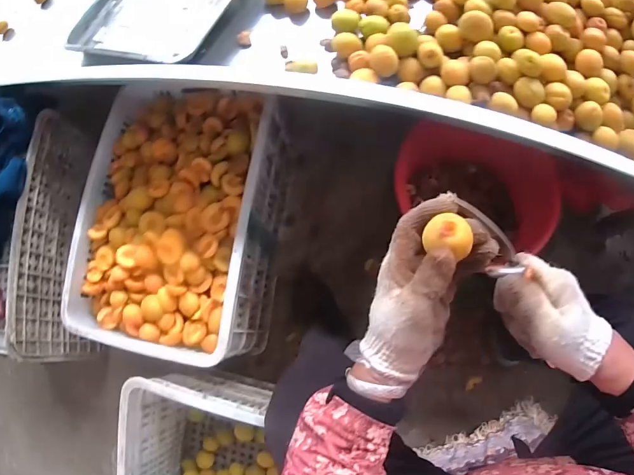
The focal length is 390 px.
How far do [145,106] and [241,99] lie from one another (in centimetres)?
21.2

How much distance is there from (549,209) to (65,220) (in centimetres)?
96.1

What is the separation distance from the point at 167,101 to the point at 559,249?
944 mm

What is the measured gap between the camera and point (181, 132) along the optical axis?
716 mm

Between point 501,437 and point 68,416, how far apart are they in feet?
3.305

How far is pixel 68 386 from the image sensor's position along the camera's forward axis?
2.673 feet

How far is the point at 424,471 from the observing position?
17.08 inches

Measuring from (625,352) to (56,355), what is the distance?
911 mm

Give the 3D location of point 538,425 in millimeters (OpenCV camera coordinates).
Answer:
(378, 319, 533)

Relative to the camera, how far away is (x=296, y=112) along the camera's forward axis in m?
0.863

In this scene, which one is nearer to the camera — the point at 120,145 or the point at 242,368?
the point at 120,145

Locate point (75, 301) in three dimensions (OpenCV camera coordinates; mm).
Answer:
(-457, 115, 626)

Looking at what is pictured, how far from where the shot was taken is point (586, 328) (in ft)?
0.810

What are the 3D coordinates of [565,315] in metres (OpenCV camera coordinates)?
(0.189, 0.058, 0.249)

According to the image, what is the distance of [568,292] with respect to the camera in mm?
258

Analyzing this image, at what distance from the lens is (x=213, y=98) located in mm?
733

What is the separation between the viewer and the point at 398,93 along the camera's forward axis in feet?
1.438

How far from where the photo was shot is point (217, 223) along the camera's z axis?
634mm

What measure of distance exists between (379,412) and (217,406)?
13.15 inches
